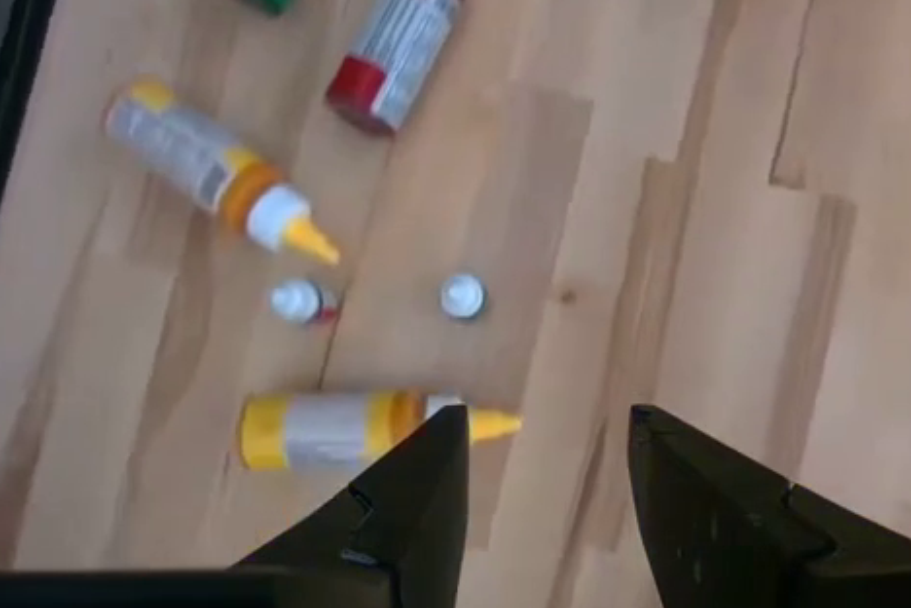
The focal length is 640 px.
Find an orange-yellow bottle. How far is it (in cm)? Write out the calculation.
Location: (185, 147)
Edges: (118, 96), (337, 262)
Apparent size = √((337 − 118)² + (262 − 96)²) = 275 px
Real size ≈ 11.9 cm
Distance = focal length × real size ÷ apparent size = 640 × 11.9 ÷ 275 = 27.7 cm
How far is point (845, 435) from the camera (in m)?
0.289
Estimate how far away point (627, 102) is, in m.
0.300
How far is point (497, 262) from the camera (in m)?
0.300
